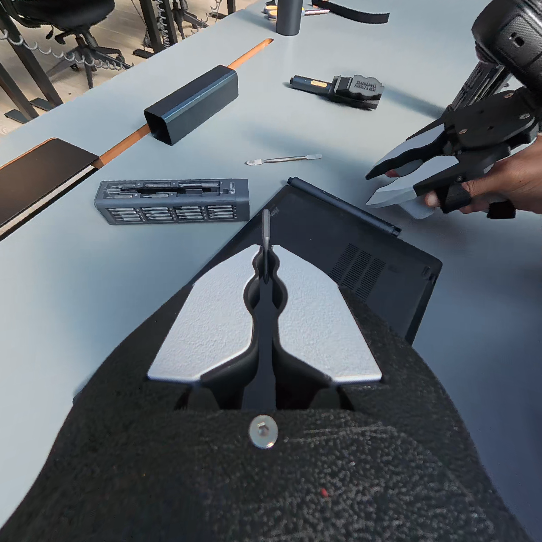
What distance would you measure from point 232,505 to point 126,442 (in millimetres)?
24

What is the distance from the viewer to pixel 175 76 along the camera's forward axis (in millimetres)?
470

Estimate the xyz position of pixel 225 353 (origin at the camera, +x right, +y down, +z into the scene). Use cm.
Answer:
(-1.3, 2.4, 6.9)

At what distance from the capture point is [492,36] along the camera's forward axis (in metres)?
0.169

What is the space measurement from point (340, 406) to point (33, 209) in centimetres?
41.7

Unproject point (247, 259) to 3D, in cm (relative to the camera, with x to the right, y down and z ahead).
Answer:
(-1.1, -0.6, 11.1)

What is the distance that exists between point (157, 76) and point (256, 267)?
1.871 feet

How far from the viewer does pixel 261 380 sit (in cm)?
20.6

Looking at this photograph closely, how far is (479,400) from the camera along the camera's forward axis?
0.727 ft

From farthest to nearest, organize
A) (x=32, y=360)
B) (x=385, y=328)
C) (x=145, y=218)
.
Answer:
(x=145, y=218), (x=32, y=360), (x=385, y=328)

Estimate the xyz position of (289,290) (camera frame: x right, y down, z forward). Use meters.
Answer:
(0.007, 0.007, 0.094)

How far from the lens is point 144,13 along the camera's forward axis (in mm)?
1816

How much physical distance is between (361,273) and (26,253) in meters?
0.372

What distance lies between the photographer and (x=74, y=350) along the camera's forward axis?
0.716 ft

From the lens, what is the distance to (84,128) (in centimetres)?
37.5

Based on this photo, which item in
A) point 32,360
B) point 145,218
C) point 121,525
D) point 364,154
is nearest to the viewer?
point 121,525

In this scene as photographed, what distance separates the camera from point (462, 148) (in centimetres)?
23.4

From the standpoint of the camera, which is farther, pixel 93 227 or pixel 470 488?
pixel 93 227

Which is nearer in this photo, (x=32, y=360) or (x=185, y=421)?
(x=185, y=421)

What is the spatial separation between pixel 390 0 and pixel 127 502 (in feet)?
4.186

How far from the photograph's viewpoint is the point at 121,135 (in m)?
0.372

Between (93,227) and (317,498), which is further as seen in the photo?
(93,227)

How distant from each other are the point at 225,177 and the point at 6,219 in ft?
0.890
